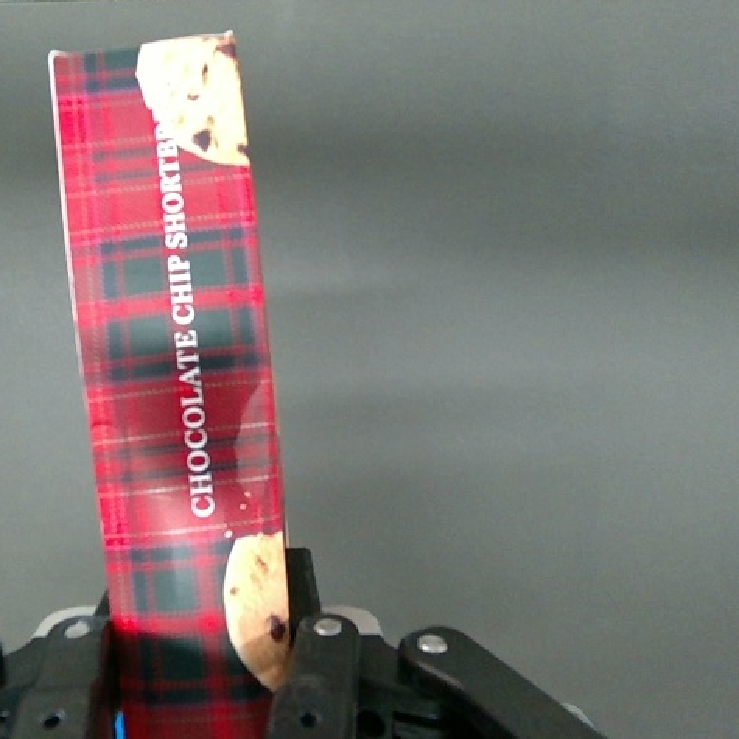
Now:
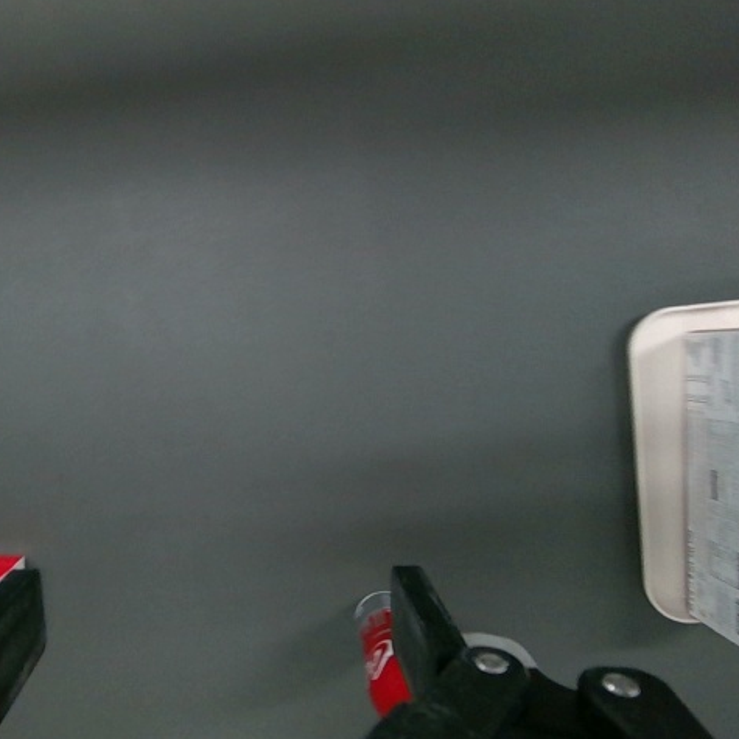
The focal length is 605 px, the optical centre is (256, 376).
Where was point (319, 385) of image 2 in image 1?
[552, 502]
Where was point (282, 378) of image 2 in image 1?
[513, 491]
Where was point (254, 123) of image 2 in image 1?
[525, 213]
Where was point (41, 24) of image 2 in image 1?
[299, 64]
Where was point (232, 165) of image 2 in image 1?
[495, 256]
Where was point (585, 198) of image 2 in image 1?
out of view
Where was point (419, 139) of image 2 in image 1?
[698, 253]
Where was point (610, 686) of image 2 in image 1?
on the gripper
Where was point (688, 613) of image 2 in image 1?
out of view
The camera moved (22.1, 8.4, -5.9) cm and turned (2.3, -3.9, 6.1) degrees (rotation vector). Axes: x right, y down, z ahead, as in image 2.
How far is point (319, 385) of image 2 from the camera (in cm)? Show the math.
Same point in image 1: (552, 502)
Lens distortion: small
With the camera's turn undone = (552, 502) rotated by (-2.3, 3.9, -6.1) degrees = (621, 497)
Parallax in x = 621 − 319 = 302 px
Pixels from centre = 621 − 256 = 365 px
Depth = (focal length × move right − pixels from centre × move ahead) ÷ parallax = (605 × 22.1 − 365 × (-5.9)) ÷ 302 = (13370.5 − (-2153.5)) ÷ 302 = 15524 ÷ 302 = 51.4 cm
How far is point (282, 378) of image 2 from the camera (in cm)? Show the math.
Same point in image 1: (513, 491)
Lens distortion: small
With the camera's turn undone = (513, 491) rotated by (-2.3, 3.9, -6.1) degrees = (578, 489)
Parallax in x = 578 − 282 = 296 px
Pixels from centre = 578 − 256 = 322 px
Depth = (focal length × move right − pixels from centre × move ahead) ÷ parallax = (605 × 22.1 − 322 × (-5.9)) ÷ 296 = (13370.5 − (-1899.8)) ÷ 296 = 15270.3 ÷ 296 = 51.6 cm
